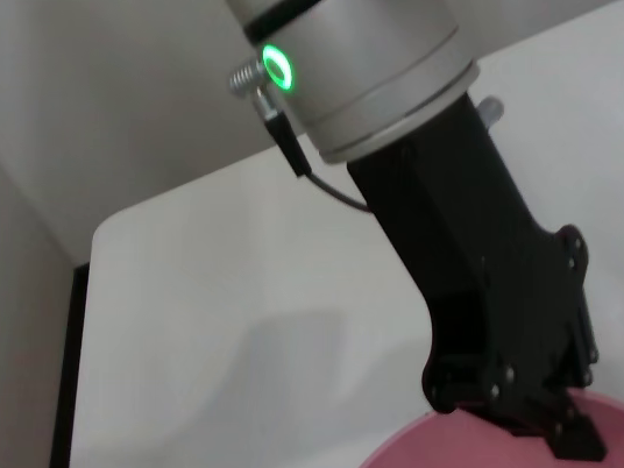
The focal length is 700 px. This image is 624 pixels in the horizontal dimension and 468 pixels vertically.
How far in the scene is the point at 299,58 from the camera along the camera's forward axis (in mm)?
235

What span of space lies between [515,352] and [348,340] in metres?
0.248

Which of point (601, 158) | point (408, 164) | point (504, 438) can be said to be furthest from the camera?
point (601, 158)

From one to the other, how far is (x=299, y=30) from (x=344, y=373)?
29.8 cm

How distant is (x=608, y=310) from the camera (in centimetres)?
43.8

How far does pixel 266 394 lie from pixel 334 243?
149 millimetres

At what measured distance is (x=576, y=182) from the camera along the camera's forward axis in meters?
0.535

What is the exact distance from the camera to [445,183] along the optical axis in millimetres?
240

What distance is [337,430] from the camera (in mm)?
448

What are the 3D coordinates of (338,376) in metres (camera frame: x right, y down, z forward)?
(0.018, 0.097, 0.479)

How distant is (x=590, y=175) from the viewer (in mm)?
535

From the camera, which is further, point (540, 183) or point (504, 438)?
point (540, 183)

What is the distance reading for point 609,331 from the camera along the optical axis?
42.7 cm

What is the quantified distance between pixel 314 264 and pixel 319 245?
0.079 feet

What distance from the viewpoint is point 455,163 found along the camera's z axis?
0.795 ft

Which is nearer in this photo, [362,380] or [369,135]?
[369,135]

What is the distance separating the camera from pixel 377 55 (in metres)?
0.229

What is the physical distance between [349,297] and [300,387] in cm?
8.2

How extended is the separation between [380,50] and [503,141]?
40.2cm

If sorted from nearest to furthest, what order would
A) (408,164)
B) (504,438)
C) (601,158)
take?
1. (408,164)
2. (504,438)
3. (601,158)

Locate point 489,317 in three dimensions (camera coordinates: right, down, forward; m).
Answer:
(0.063, 0.030, 0.251)

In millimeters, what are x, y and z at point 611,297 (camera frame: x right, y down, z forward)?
(189, 40, 445)
